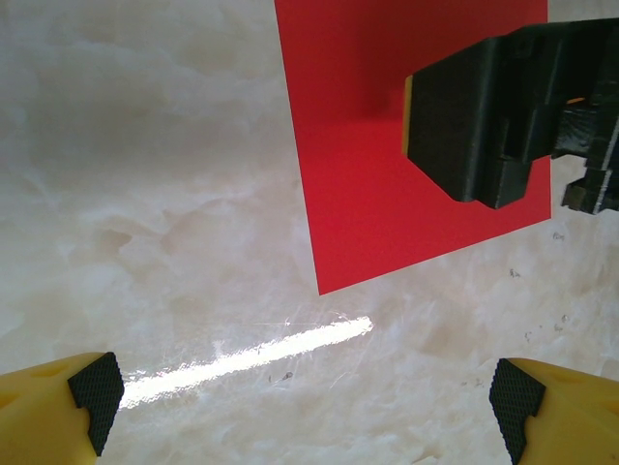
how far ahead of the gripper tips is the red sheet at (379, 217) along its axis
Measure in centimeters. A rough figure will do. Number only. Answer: 13
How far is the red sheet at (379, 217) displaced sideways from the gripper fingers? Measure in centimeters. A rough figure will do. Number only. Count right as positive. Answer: 4
